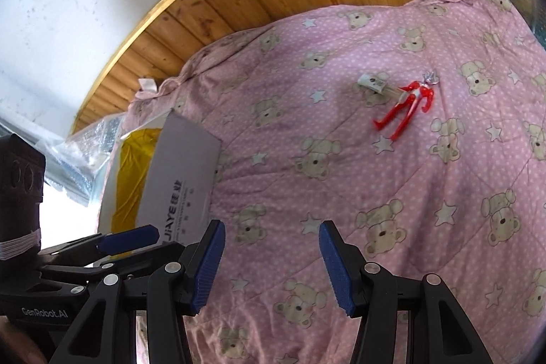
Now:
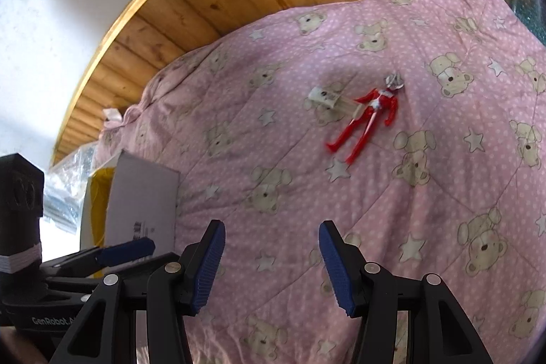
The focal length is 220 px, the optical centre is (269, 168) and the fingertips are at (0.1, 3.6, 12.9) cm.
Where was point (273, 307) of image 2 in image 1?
[315, 270]
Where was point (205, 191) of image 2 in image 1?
[251, 157]
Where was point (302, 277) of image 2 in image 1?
[348, 238]
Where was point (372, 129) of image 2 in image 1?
[413, 114]
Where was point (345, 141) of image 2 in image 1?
[390, 121]
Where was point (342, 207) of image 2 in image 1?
[387, 175]
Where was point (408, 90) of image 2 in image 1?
[442, 85]
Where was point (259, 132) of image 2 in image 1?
[310, 108]
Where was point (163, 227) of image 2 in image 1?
[201, 192]
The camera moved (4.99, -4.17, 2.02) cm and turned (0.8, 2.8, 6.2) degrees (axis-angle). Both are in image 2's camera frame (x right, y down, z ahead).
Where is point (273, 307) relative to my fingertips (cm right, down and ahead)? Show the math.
Match in image 1: (315, 270)
Lens distortion: too large to triangulate
Estimated depth ≈ 21.1 cm
Right of the camera ≈ 0.5 cm
Down from the camera ≈ 15.7 cm
Offset = (right, down, depth) − fingertips = (0.5, 15.7, 21.1) − (0.1, 3.6, 12.9) = (0.4, 12.1, 8.2) cm
Would closing now pinch that exact spot? no
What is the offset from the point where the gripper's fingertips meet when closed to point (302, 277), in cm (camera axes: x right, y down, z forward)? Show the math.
Match in image 1: (348, 238)
Lens distortion: too large to triangulate
Estimated depth ≈ 20.9 cm
Right of the camera ≈ 3.5 cm
Down from the camera ≈ 11.5 cm
Offset = (right, down, depth) − fingertips = (3.5, 11.5, 20.9) − (0.1, 3.6, 12.9) = (3.4, 7.9, 8.0) cm
Would closing now pinch that exact spot? no
